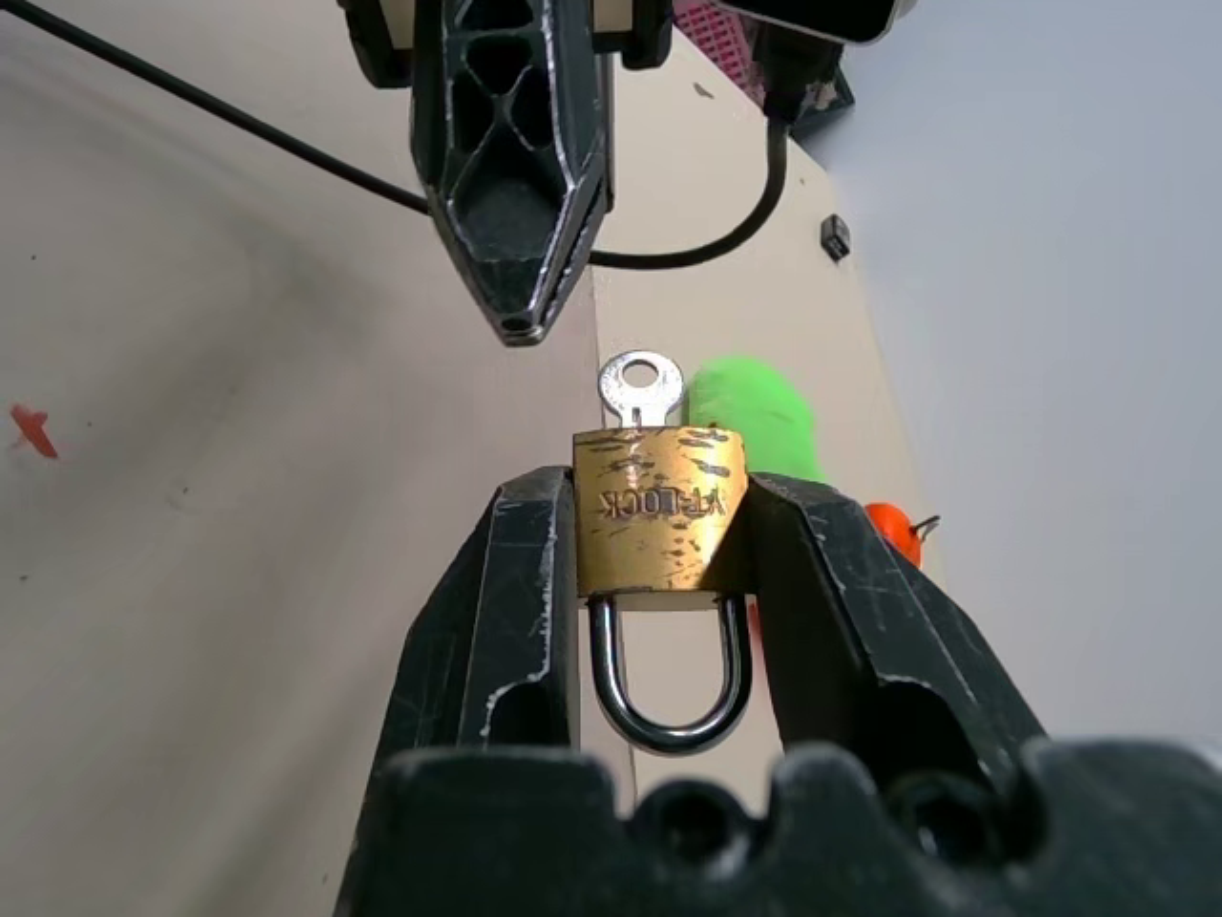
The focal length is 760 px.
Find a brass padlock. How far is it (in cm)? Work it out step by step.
Pixel: (659, 488)
Edge pixels: (659, 355), (663, 753)
Size in the image = sqrt((663 - 659)^2 + (753 - 355)^2) = 398 px
Real size: about 5.5 cm
Depth = focal length * real size / size in the image = 760 * 5.5 / 398 = 10.5 cm
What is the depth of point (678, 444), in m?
0.099
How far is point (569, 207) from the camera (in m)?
0.107
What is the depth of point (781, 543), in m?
0.087
